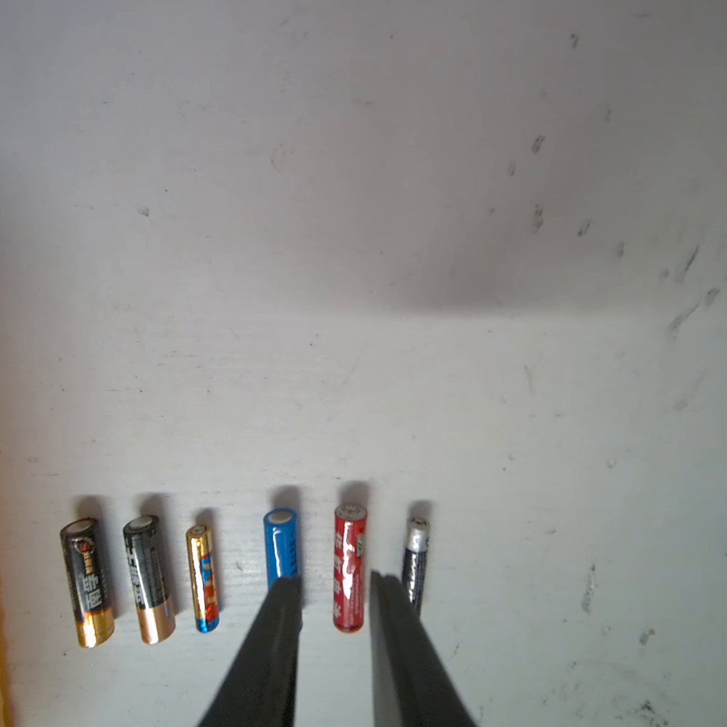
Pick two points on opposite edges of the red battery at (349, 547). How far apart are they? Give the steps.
Physical size ≈ 5.0 cm
Endpoints: (348, 632), (350, 502)
Apparent size = √((350 − 348)² + (632 − 502)²) = 130 px
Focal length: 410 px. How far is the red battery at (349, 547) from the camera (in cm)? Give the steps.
Depth = focal length × physical size ÷ apparent size = 410 × 5.0 ÷ 130 = 15.8 cm
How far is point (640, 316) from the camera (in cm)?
15.8
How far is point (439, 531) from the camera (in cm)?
17.3
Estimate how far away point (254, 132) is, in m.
0.153
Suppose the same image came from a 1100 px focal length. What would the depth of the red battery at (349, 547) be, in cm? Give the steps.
Depth = focal length × physical size ÷ apparent size = 1100 × 5.0 ÷ 130 = 42.3 cm
